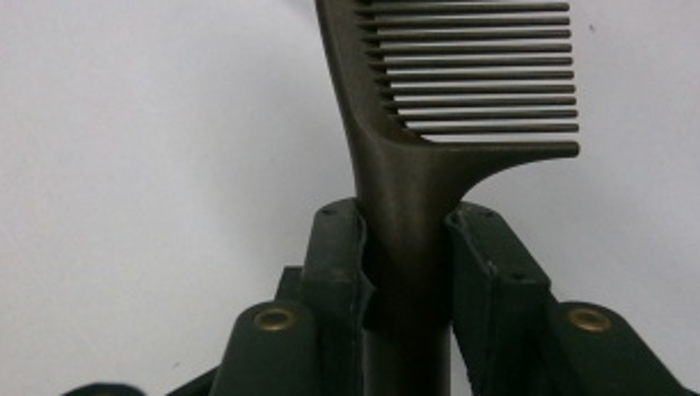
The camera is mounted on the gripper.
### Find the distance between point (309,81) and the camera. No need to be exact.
19 cm

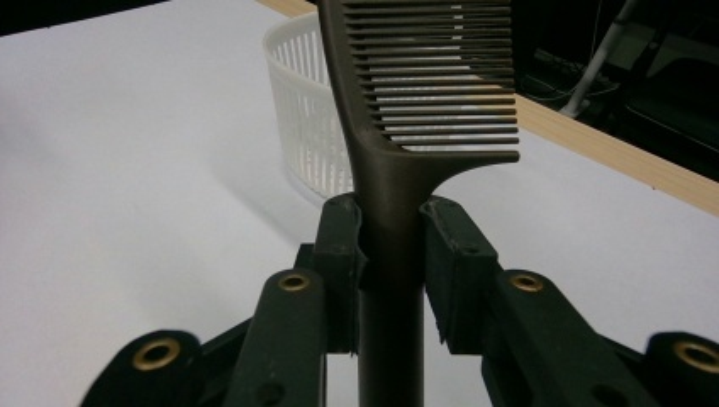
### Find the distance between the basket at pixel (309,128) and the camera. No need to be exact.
23 cm

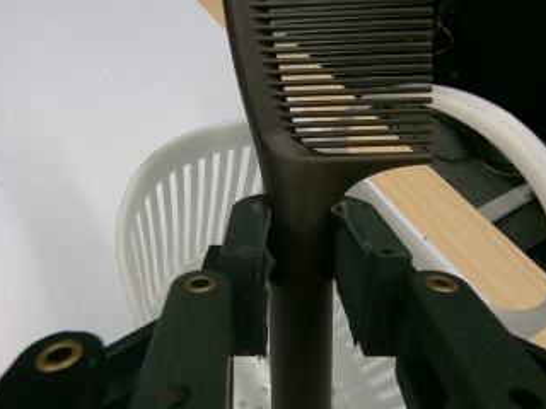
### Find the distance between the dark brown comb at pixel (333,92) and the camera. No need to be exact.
10 cm

